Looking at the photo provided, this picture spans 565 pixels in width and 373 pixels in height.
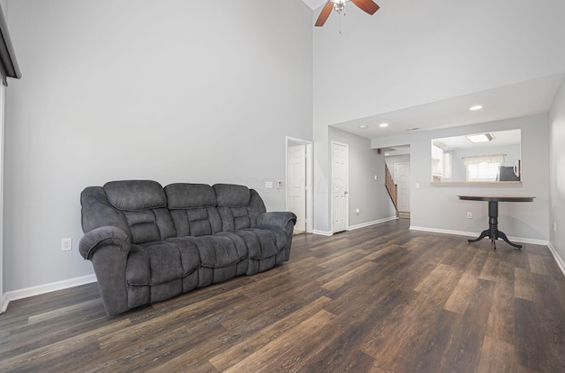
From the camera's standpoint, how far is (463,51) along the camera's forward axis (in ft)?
11.3

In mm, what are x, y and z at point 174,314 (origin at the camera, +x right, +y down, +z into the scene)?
(-858, 1021, 1997)

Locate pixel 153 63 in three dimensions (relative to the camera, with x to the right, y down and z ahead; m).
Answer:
(-1.64, -1.57, 3.18)

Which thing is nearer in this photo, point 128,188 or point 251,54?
point 128,188

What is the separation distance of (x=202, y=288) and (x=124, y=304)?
0.69m

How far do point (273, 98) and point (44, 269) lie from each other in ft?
12.8

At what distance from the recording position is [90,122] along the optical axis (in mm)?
2728

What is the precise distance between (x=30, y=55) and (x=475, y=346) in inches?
173

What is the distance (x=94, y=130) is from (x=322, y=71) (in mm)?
4274

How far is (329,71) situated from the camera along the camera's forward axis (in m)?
5.13

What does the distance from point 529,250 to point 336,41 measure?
16.2 ft

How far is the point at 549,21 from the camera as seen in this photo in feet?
9.26

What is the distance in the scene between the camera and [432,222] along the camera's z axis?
548 cm

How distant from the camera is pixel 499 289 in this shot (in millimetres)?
2444

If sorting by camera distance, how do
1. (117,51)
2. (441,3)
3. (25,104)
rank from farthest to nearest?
(441,3)
(117,51)
(25,104)

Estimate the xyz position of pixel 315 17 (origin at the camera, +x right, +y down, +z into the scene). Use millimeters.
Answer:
(747, -3768, 5524)

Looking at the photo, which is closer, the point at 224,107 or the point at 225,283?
the point at 225,283

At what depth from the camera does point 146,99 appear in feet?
10.2

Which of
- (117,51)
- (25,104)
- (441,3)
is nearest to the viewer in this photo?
(25,104)

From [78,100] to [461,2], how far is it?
504 cm

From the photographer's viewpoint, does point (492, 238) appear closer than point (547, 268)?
No

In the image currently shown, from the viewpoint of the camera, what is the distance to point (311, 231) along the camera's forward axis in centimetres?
538

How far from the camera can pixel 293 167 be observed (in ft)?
18.5
